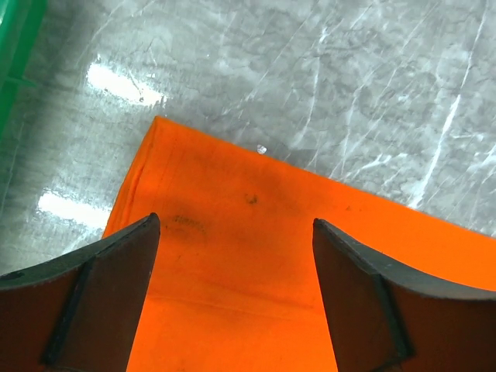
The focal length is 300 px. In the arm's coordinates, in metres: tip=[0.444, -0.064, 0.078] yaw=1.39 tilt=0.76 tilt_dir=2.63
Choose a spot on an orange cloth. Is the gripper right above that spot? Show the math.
Orange cloth: pixel (233, 304)
Spot straight below the gripper: (213, 200)
Offset right in the image: about 0.015 m
Offset up in the image: about -0.081 m
Image right, in the arm's axes = (cos(yaw), sin(yaw)) = (cos(1.39), sin(1.39)) = (0.180, 0.984)
Image up, in the arm's axes = (-sin(yaw), cos(yaw)) = (-0.984, 0.180)
Move = offset right * image right + offset up * image up = 0.015 * (0.180, 0.984) + (-0.081) * (-0.984, 0.180) = (0.082, 0.000) m
New position = tip + move = (0.444, -0.064) + (0.082, 0.000) = (0.526, -0.064) m
Distance to move = sqrt(0.082^2 + 0.000^2) = 0.082 m
Lined up (within 0.02 m)? 0.082 >= 0.02, so no
